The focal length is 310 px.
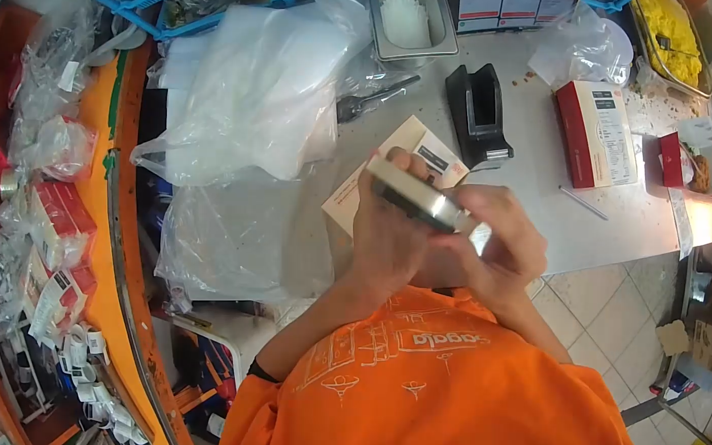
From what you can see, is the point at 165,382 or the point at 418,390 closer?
the point at 418,390

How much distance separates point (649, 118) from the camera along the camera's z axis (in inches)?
15.63

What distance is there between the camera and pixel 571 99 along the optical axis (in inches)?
15.30

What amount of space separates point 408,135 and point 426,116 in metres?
0.087

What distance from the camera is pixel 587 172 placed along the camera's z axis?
382 millimetres

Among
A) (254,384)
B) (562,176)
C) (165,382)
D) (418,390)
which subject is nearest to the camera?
(418,390)

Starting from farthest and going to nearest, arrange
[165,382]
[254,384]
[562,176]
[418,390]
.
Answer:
[165,382], [562,176], [254,384], [418,390]

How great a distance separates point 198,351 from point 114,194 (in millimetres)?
843

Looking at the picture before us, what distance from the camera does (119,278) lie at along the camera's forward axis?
1.798ft

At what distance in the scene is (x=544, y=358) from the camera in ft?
0.755

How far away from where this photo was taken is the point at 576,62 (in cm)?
39.8

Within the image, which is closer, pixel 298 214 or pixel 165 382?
pixel 298 214

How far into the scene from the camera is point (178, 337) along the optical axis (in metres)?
1.140

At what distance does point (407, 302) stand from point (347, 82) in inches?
13.48

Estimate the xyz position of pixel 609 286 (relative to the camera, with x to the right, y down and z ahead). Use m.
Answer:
(1.249, 0.312, 1.144)

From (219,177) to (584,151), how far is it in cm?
58.0

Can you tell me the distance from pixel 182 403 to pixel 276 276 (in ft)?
3.886

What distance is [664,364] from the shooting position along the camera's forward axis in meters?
1.027

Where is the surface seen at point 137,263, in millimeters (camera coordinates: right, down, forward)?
(-526, 89, 606)

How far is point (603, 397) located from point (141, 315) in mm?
889

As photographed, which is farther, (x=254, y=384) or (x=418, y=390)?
(x=254, y=384)

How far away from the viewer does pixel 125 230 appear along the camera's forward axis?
568mm

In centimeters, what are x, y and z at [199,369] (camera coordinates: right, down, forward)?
(-67.9, 60.4, 109.3)
